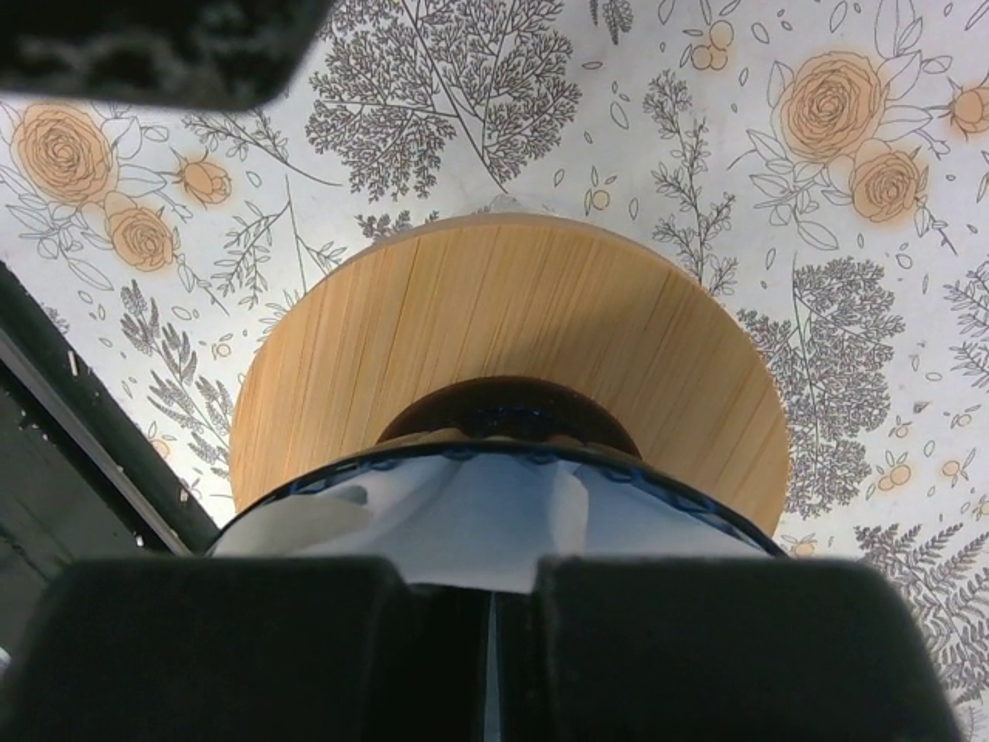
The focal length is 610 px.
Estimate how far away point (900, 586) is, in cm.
32.3
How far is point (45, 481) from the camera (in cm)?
30.3
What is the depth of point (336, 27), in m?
0.223
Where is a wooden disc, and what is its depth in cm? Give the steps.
Location: (564, 302)
Edge pixels: (257, 356), (770, 379)
Size in pixels = √((770 − 257)² + (379 − 356)²) = 514 px
True size ≈ 10.4 cm
Distance from the camera = focal length × true size ÷ size in pixels = 610 × 10.4 ÷ 514 = 12.3 cm
